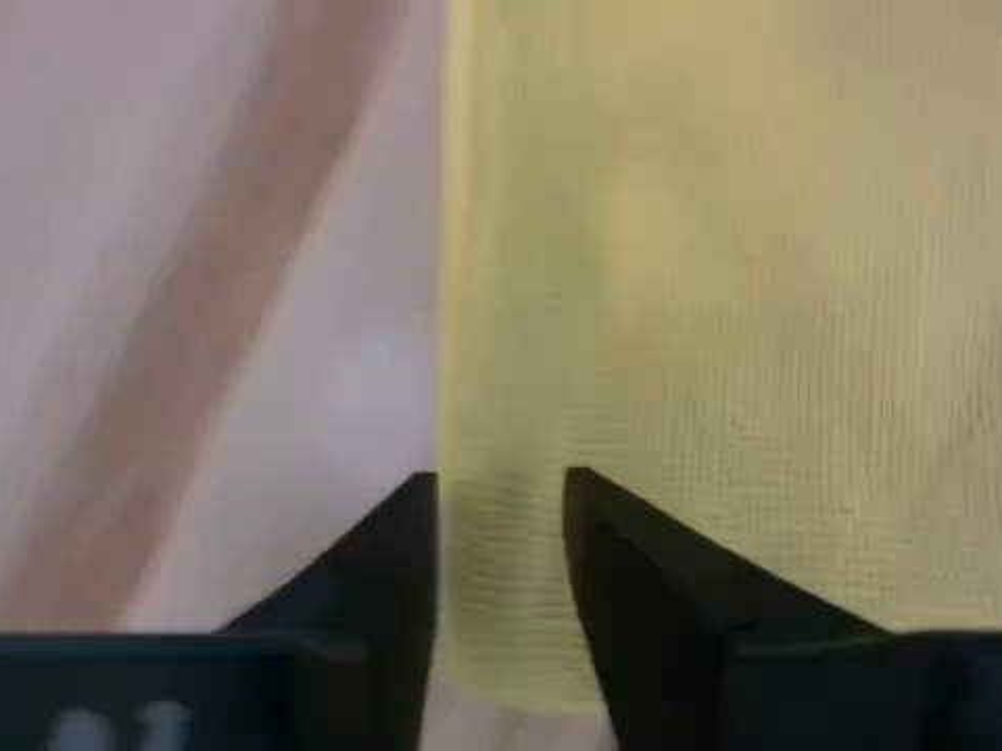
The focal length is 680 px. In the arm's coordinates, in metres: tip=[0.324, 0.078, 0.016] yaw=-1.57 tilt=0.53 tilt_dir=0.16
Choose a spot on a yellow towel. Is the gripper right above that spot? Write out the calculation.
Yellow towel: pixel (769, 305)
Going straight down, the gripper lands at: (497, 500)
Error right in the image ~ 0.051 m
Error up in the image ~ 0.035 m
Image right, in the arm's axes = (cos(yaw), sin(yaw)) = (cos(-1.57), sin(-1.57)) = (0.001, -1.000)
Image up, in the arm's axes = (-sin(yaw), cos(yaw)) = (1.000, 0.001)
Move = error right * image right + error up * image up = 0.051 * (0.001, -1.000) + 0.035 * (1.000, 0.001) = (0.035, -0.051) m
New position = tip + move = (0.324, 0.078) + (0.035, -0.051) = (0.359, 0.027) m
Length of the move = sqrt(0.035**2 + (-0.051)**2) = 0.062 m
Lined up (within 0.02 m)? 0.062 >= 0.02, so no
